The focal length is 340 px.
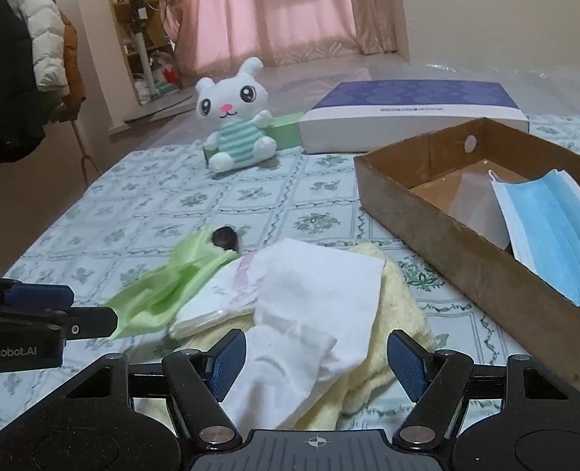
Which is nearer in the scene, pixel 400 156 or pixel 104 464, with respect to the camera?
pixel 104 464

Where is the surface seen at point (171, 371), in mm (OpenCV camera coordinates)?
(-32, 36, 82)

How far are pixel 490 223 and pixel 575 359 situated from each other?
0.149m

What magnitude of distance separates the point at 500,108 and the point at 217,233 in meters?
0.440

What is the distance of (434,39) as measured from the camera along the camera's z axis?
3.468 ft

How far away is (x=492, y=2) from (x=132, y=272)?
4.662 feet

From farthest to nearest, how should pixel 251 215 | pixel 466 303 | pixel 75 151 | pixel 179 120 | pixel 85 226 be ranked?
pixel 75 151 > pixel 179 120 > pixel 85 226 > pixel 251 215 > pixel 466 303

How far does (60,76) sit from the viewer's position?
0.835 meters

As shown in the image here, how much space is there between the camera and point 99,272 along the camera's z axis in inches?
15.29

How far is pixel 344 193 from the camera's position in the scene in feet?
1.376

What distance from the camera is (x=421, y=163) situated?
1.244ft

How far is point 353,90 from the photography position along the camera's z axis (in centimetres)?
61.6

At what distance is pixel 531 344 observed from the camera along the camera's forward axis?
0.179m

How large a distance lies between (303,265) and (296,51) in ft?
6.484

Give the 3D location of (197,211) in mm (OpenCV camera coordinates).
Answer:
(-129, -35, 463)

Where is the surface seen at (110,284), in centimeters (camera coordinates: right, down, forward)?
(-21.5, 5.5, 36.3)

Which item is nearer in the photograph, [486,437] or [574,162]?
[486,437]

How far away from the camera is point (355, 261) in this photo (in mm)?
234

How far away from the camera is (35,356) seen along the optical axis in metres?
0.116

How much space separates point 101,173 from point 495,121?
5.627 ft

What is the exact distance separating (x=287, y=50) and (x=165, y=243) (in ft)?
6.061

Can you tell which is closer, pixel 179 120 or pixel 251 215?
pixel 251 215

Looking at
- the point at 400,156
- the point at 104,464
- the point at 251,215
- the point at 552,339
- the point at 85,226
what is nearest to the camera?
the point at 104,464
